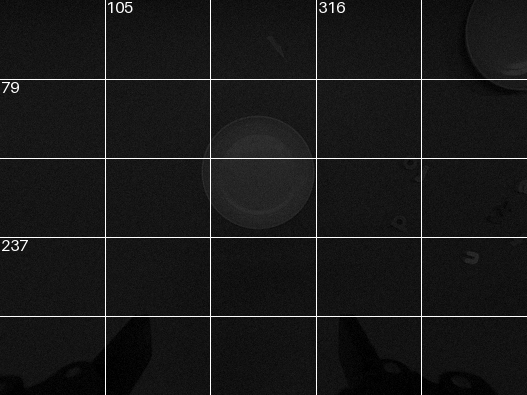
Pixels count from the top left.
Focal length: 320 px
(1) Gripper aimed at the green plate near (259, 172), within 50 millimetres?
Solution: no
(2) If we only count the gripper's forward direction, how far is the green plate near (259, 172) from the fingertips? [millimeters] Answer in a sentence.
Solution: Projected onto the approach axis, the distance from the fingertips to the green plate near (259, 172) comes to 420 millimetres.
